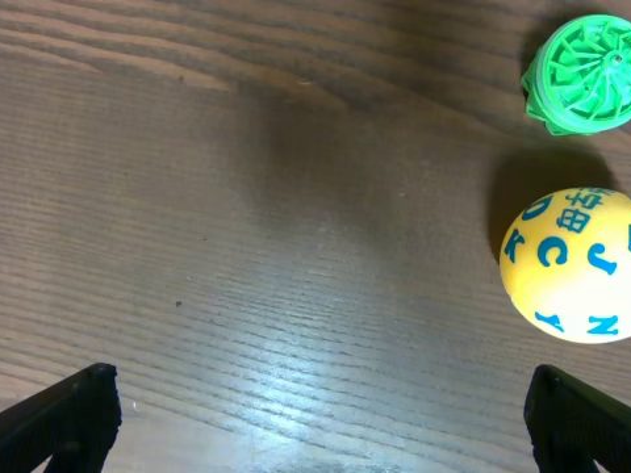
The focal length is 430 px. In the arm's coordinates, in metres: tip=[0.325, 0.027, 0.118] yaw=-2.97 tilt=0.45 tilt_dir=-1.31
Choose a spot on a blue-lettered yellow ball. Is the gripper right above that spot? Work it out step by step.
Blue-lettered yellow ball: at (589, 251)
Where the gripper would land: (325, 299)
Offset right in the picture ~ 0.099 m
Offset up in the picture ~ 0.028 m
Picture right, in the arm's axes = (cos(yaw), sin(yaw)) = (cos(-2.97), sin(-2.97)) = (-0.985, -0.171)
Picture up, in the arm's axes = (-sin(yaw), cos(yaw)) = (0.171, -0.985)
Move = offset right * picture right + offset up * picture up = 0.099 * (-0.985, -0.171) + 0.028 * (0.171, -0.985) = (-0.093, -0.045) m
New position = tip + move = (0.325, 0.027) + (-0.093, -0.045) = (0.232, -0.018) m
Length of the move = sqrt((-0.093)**2 + (-0.045)**2) = 0.103 m
Lined up (within 0.02 m)? 0.103 >= 0.02, so no
